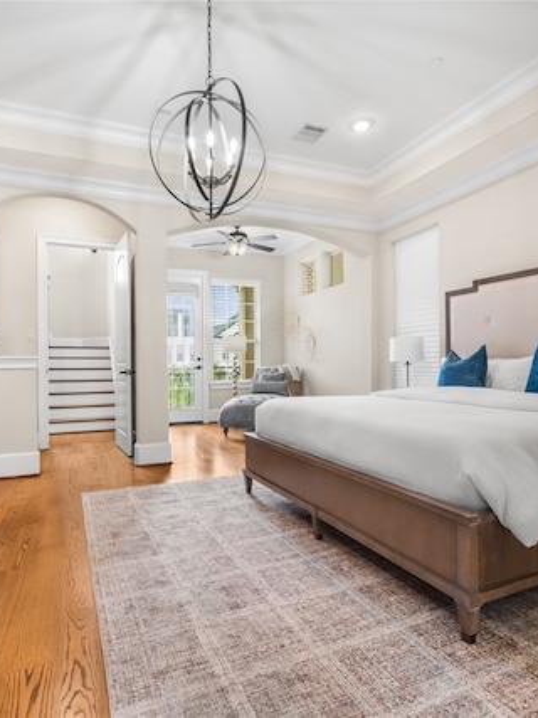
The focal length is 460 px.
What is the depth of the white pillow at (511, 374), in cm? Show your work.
Edge pixels: (487, 374), (528, 374)
Actual size ≈ 29.8 cm
Apparent size = 528 − 487 = 41 px
Distance = focal length × actual size ÷ apparent size = 460 × 29.8 ÷ 41 = 334.3 cm
